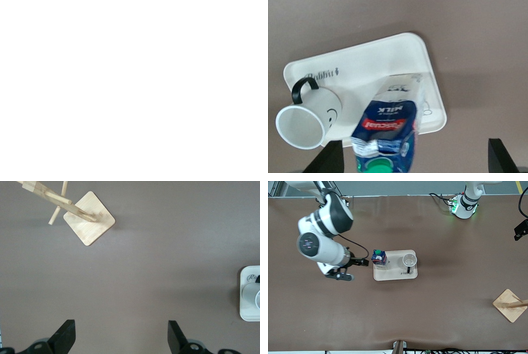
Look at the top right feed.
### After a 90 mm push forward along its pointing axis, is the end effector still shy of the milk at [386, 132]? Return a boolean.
true

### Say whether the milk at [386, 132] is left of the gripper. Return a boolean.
true

